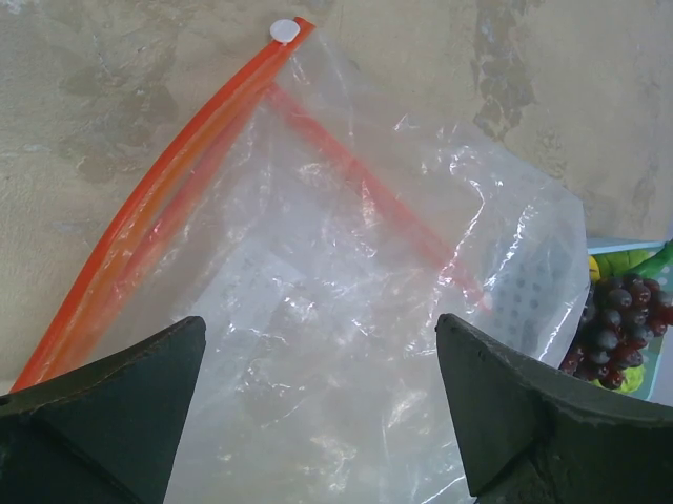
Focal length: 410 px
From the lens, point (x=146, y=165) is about 8 in away.
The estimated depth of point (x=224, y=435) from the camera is 10 in.
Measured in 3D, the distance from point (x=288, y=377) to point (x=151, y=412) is 7 in.
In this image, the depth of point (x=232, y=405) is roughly 10 in.
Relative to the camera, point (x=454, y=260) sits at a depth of 14 in.
